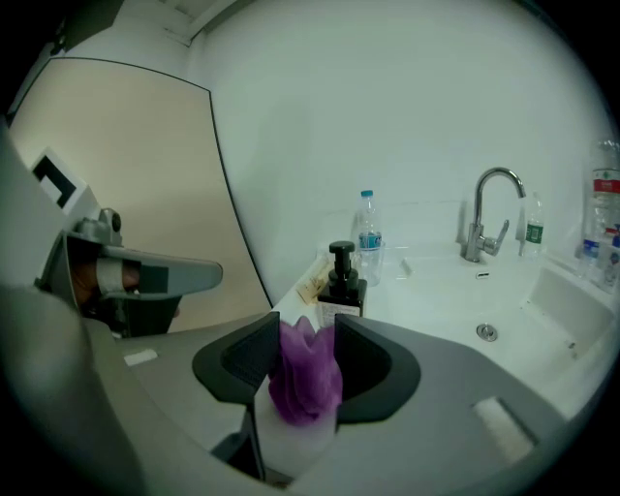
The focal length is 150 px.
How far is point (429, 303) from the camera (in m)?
0.248
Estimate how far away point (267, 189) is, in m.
0.542
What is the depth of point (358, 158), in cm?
40.6
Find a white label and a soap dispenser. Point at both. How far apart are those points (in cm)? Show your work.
White label: at (327, 309), depth: about 20.9 cm
Soap dispenser: at (343, 294), depth: about 20.3 cm
Difference in the image plane: about 3.3 cm
Depth difference = 20.9 - 20.3 = 0.6 cm
Total distance = sqrt(difference in the image plane^2 + depth difference^2) = sqrt(3.3^2 + 0.6^2) = 3.4 cm
